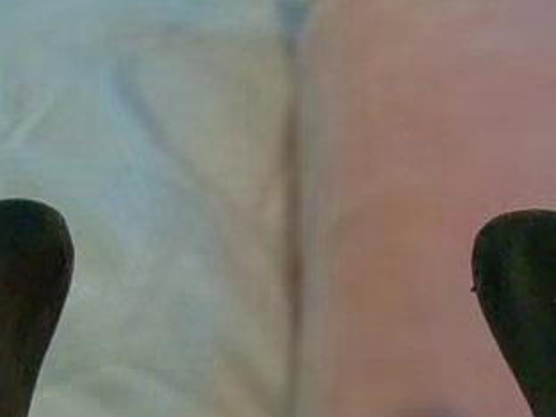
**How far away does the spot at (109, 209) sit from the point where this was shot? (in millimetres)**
303 millimetres

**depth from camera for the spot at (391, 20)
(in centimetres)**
25.9 centimetres

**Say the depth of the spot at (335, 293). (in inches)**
8.3 inches

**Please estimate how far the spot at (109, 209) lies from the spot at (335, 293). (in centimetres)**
13.0 centimetres

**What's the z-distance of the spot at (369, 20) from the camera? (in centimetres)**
26.7 centimetres

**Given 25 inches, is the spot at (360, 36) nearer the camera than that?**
Yep

